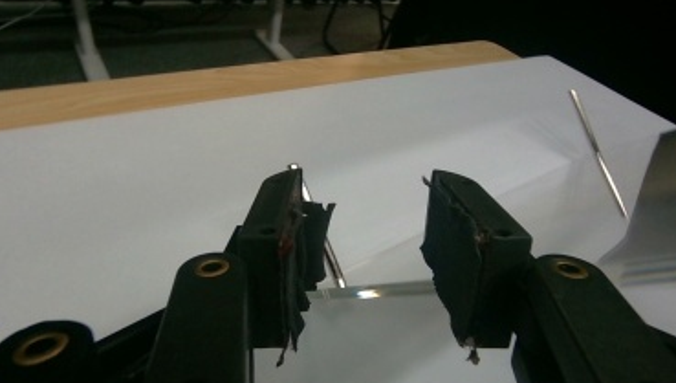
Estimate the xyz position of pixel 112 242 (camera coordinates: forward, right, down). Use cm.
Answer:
(20.6, -11.9, 2.7)

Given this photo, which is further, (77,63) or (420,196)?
(77,63)

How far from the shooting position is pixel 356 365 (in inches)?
7.39

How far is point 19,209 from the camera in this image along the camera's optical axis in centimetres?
20.8

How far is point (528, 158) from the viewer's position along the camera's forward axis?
1.206 ft

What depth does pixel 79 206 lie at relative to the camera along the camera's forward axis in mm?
219

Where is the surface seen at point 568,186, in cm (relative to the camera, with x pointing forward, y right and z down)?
(34.8, 20.0, -0.5)

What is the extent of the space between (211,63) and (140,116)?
1.52 m

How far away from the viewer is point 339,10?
2.51 meters

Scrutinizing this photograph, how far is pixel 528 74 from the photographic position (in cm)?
53.5

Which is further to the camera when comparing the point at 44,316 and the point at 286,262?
the point at 44,316

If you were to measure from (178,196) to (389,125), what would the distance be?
0.635ft

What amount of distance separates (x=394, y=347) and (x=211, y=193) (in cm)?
14.1

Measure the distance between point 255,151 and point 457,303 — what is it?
22.6 cm

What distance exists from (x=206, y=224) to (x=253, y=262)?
0.546ft

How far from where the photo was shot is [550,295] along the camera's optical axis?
64mm

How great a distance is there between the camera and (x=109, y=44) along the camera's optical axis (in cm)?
159.6

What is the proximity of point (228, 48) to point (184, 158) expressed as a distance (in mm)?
1714

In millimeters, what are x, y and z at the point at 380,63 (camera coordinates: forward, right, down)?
(502, 53, -162)

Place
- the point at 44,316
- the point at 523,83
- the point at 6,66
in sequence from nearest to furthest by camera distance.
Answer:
the point at 44,316 < the point at 523,83 < the point at 6,66

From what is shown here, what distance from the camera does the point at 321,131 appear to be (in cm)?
32.5

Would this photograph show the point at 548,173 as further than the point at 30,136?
Yes

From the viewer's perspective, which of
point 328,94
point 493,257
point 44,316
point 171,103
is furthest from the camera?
point 328,94
